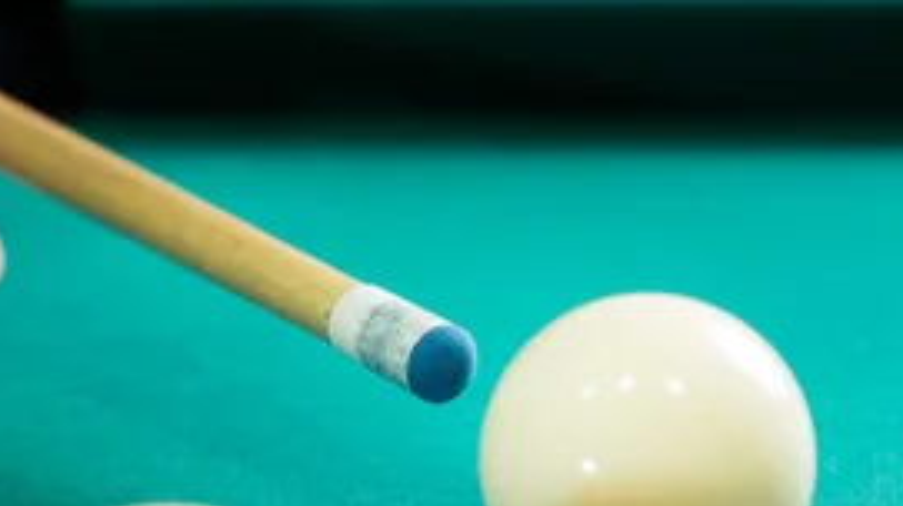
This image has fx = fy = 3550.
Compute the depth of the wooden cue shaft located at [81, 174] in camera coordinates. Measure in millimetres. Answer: Approx. 726 mm
